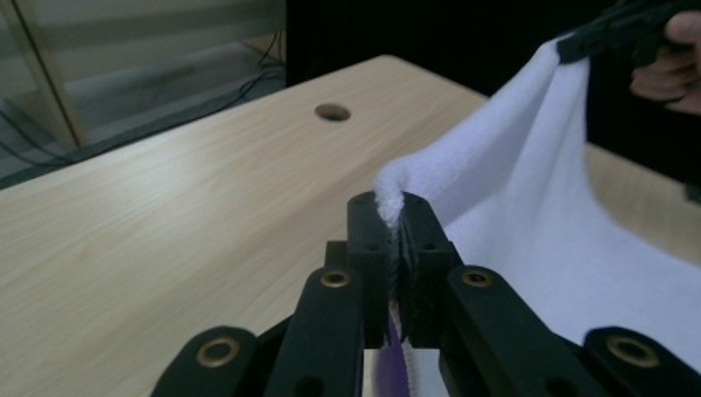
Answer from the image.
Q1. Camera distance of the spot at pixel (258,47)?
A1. 218.5 cm

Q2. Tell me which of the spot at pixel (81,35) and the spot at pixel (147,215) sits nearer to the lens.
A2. The spot at pixel (147,215)

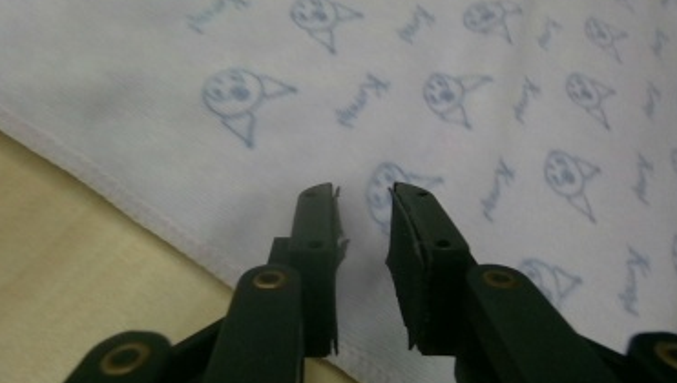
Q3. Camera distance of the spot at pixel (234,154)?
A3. 11.3 cm

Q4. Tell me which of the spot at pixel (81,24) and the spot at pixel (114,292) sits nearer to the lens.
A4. The spot at pixel (114,292)

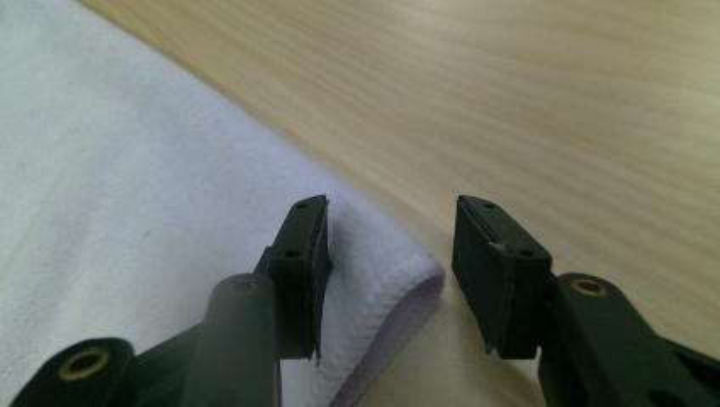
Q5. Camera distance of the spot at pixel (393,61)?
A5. 16.5 cm

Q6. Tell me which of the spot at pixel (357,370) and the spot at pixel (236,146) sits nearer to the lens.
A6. The spot at pixel (357,370)

